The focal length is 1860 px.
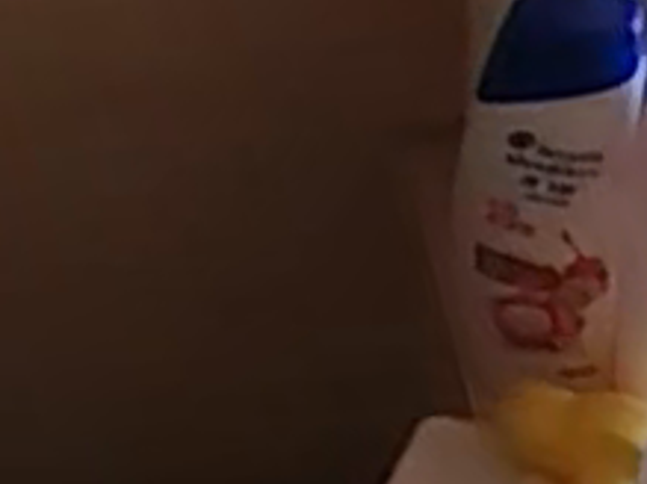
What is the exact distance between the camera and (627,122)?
59.2 centimetres

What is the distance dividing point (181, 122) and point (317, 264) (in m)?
0.09

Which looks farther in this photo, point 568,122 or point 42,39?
point 42,39

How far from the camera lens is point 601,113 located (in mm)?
592

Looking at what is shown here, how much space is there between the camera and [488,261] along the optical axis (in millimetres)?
648

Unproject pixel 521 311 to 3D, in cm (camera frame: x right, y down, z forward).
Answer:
(7.0, 2.5, 65.5)

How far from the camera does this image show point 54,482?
34.47 inches

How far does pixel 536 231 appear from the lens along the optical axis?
0.63 metres

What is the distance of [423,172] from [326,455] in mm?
145

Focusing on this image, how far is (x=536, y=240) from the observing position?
63.4cm

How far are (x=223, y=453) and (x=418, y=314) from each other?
11.2 cm

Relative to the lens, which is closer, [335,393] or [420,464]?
[420,464]

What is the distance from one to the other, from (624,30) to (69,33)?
0.28 m

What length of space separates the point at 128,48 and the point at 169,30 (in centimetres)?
2.0

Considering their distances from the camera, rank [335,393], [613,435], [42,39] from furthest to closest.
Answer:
[335,393], [42,39], [613,435]

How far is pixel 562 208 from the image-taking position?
0.62 metres

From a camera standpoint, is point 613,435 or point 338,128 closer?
point 613,435

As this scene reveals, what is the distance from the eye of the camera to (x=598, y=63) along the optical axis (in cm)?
59.0

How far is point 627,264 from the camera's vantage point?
0.62m

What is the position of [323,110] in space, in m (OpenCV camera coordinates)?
(0.000, -0.058, 0.824)

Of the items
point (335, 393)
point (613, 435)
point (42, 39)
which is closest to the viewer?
point (613, 435)

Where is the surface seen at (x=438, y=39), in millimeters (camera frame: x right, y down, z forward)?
(50, -88, 808)

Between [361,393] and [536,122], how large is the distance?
11.69 inches
